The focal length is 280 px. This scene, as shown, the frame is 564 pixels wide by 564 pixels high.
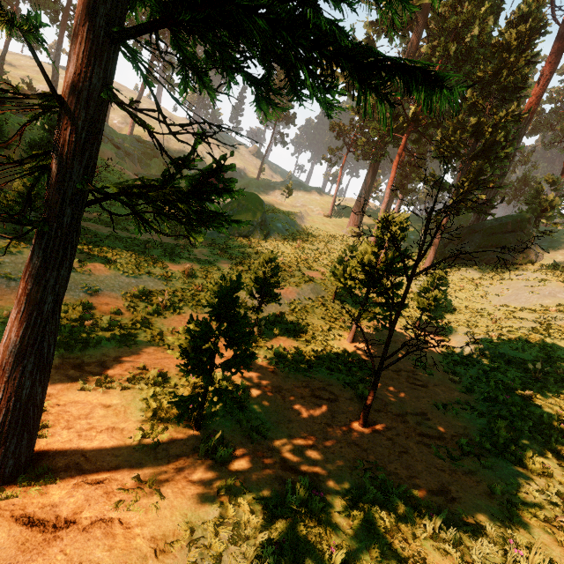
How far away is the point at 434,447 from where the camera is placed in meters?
7.33

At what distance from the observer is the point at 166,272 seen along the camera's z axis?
15930 millimetres

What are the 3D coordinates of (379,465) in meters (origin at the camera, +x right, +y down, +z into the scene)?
(2.23, 4.20, 6.45)

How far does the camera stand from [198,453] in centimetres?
579

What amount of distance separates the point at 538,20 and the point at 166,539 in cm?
3959

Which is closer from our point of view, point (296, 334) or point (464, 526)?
point (464, 526)

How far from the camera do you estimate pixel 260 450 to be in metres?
6.21

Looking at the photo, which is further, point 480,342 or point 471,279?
point 471,279

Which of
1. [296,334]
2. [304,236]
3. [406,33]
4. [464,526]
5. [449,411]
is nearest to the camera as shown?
[464,526]

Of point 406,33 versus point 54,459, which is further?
point 406,33

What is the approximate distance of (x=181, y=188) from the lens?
621 cm

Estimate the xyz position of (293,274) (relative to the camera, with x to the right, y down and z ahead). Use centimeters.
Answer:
(84, -53, 1992)

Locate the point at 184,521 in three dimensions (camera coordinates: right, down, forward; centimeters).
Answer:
(-147, 361, 426)

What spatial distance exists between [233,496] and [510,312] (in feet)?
70.8

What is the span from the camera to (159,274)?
15.4 meters

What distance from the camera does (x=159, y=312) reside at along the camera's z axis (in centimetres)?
1251

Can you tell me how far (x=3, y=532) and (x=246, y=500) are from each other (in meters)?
3.26

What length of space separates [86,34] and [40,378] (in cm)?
470

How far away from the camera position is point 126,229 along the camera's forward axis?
23.0 meters

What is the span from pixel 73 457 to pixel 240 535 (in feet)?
10.6

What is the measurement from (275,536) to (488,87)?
1469 inches

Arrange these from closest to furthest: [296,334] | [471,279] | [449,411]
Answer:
[449,411] < [296,334] < [471,279]

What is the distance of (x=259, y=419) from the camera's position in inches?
284
